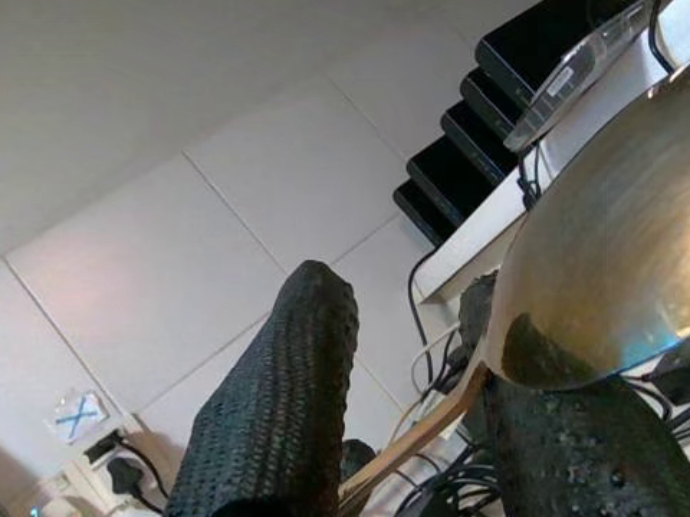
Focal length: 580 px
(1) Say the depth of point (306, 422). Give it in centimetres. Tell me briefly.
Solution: Along the camera's viewing axis, point (306, 422) is 6.4 centimetres out.
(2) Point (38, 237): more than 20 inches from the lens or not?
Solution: yes
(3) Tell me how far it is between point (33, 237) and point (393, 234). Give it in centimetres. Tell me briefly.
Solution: Point (33, 237) and point (393, 234) are 54.0 centimetres apart.
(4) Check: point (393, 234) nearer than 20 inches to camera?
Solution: no
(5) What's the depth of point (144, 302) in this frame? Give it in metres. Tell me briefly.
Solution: Point (144, 302) is at a depth of 0.854 metres.
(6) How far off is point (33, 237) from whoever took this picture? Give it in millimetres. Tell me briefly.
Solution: From the viewpoint of this photo, point (33, 237) is 862 millimetres away.
